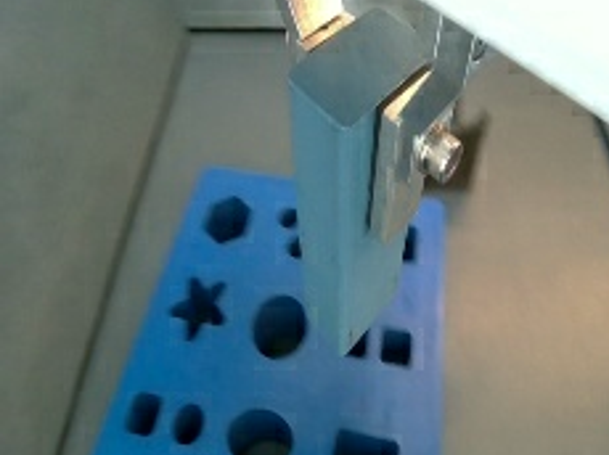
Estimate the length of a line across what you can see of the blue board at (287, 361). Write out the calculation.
True size ≈ 22.5 cm
Endpoints: (143, 328), (442, 398)
Size in pixels = √((442 − 143)² + (398 − 328)²) = 307 px
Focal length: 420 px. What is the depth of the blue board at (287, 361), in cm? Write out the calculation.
Distance from the camera = focal length × true size / size in pixels = 420 × 22.5 / 307 = 30.8 cm
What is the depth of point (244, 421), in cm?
29.4
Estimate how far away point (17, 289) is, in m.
0.323
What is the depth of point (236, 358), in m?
0.304
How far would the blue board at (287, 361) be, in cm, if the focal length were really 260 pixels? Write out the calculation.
Distance from the camera = focal length × true size / size in pixels = 260 × 22.5 / 307 = 19.1 cm
